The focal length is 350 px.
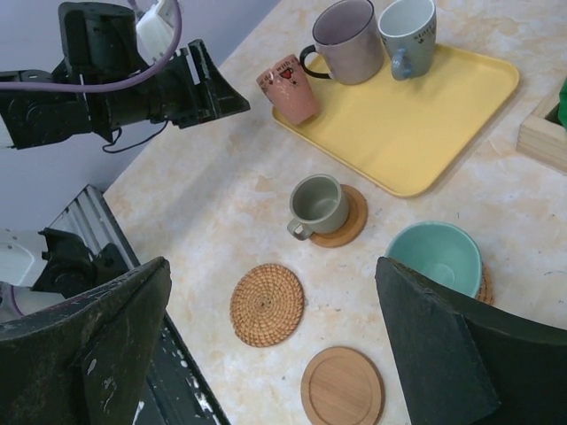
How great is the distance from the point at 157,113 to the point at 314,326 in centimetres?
32.3

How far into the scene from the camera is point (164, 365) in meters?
0.483

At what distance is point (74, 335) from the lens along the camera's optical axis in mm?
78

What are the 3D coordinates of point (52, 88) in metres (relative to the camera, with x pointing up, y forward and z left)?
(0.126, 0.342, 0.230)

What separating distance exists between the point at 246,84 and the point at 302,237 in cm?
37.1

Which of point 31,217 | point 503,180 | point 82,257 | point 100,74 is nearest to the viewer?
point 100,74

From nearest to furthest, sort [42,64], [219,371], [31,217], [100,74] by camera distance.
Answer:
[100,74], [219,371], [42,64], [31,217]

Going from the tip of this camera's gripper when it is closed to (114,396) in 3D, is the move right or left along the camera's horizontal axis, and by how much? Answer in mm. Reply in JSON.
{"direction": "left", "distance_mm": 44}

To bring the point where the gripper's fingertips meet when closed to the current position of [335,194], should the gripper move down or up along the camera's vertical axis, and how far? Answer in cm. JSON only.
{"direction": "up", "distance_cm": 4.7}

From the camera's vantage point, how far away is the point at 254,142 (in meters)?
0.591

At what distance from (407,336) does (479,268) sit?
224mm

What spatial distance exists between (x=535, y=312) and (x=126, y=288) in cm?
36.7

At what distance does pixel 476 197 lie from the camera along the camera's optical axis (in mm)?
392

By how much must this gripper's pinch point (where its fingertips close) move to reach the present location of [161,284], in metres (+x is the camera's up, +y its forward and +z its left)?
(-0.007, -0.014, 0.044)

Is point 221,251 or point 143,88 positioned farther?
point 221,251

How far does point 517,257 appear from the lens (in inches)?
13.73

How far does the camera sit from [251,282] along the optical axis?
473mm

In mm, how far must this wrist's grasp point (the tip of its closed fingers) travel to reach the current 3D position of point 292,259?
318

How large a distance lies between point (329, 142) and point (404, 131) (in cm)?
10.8

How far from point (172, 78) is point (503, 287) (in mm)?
441

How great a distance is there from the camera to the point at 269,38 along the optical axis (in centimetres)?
69.8

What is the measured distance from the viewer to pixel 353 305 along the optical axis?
403 mm

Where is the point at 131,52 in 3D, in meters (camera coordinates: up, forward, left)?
(0.174, 0.368, 0.162)

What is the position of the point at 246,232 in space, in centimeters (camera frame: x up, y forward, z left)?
(-2.5, 51.9, 5.5)

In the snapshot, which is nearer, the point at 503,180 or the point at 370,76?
the point at 503,180

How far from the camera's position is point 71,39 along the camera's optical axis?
33.4cm

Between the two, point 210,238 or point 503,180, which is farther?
point 210,238
